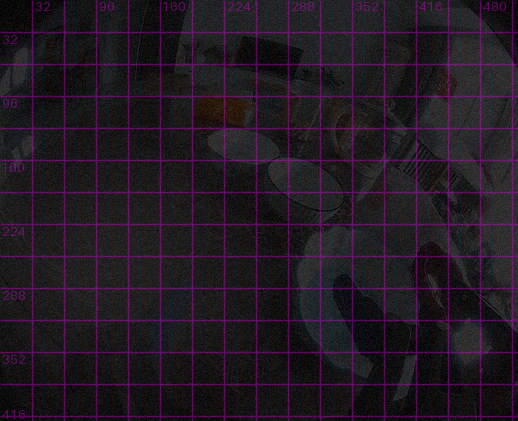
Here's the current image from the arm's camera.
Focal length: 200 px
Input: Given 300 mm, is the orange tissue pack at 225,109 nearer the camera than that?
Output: No.
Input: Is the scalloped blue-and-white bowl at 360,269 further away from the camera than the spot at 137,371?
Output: Yes.
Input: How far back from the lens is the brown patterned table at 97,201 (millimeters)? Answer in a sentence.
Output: The distance between the camera and the brown patterned table at 97,201 comes out to 213 mm.
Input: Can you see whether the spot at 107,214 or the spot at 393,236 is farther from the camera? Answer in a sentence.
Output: Between the spot at 107,214 and the spot at 393,236, the greater distance from the camera belongs to the spot at 393,236.
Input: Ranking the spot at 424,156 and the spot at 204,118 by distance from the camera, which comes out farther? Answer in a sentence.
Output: Between the spot at 424,156 and the spot at 204,118, the more distant from the lens is the spot at 424,156.
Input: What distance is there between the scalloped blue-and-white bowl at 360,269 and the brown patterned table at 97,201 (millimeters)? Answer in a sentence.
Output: From the scalloped blue-and-white bowl at 360,269 to the brown patterned table at 97,201 it is 378 mm.
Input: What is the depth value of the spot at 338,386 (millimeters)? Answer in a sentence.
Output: The spot at 338,386 appears at a camera distance of 145 mm.
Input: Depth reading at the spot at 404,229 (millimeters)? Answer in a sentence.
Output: From the viewpoint of this photo, the spot at 404,229 is 367 mm away.
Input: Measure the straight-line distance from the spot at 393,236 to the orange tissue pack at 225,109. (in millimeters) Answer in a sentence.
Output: The vector from the spot at 393,236 to the orange tissue pack at 225,109 has a length of 479 mm.
